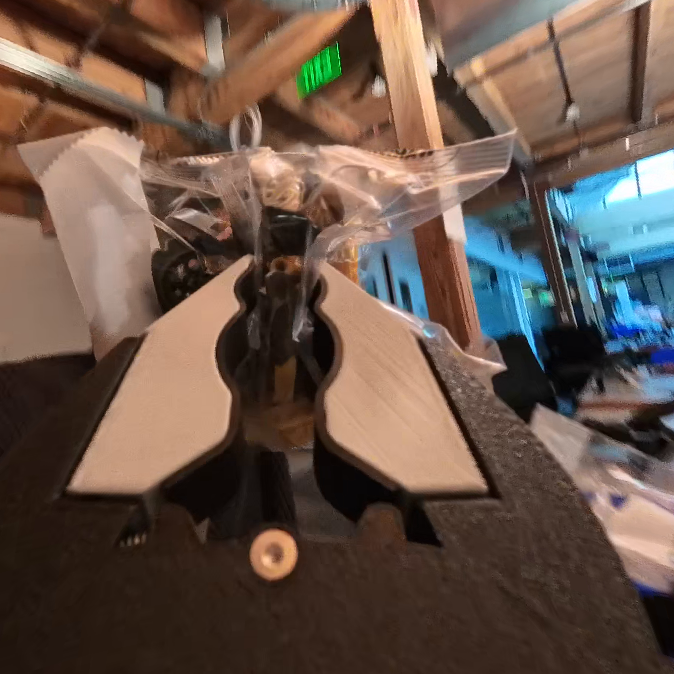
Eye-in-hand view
Operator: From the viewpoint of this shot, is the surface at (593, 42) under 200 centimetres away?
Robot: No.
Operator: Is distance camera to the surface at (550, 355) smaller than 330 centimetres?
Robot: No.
Operator: What distance separates the surface at (517, 420) from the camera? Use cm.
Robot: 8 centimetres.
